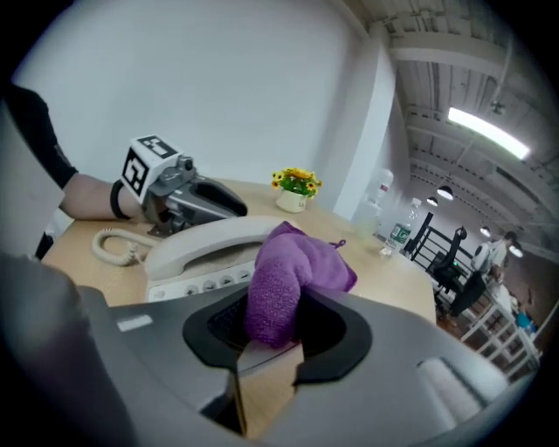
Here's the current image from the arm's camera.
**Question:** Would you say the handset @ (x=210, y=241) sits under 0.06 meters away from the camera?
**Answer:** No

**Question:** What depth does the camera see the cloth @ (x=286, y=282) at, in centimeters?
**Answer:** 7.7 centimeters

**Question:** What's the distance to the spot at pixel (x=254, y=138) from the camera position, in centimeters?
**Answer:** 72.8 centimeters

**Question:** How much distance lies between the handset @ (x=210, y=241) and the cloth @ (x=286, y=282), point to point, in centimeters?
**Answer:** 9.3 centimeters

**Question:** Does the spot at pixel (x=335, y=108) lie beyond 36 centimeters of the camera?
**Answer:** Yes

